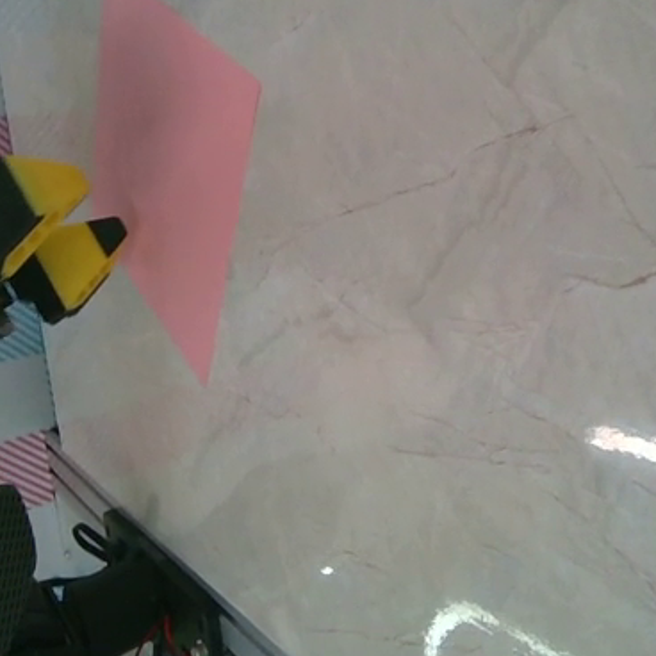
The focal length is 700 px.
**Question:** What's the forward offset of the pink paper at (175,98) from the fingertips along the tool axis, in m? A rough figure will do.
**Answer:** about 0.32 m

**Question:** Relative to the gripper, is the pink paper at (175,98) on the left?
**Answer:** yes

